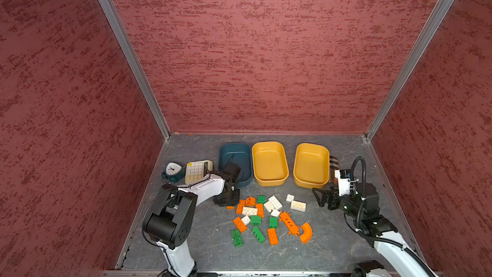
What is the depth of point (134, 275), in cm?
78.1
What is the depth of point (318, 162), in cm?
113.8
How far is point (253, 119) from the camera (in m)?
1.20
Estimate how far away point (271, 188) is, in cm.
101.6
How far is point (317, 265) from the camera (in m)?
0.80
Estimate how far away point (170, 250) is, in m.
0.53
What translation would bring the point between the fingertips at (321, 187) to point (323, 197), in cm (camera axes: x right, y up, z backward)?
-2.4, -1.9, 9.9
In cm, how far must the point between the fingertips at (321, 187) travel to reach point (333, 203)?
10.6
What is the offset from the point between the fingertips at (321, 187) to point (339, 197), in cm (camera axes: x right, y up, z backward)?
3.0, -1.9, 10.1
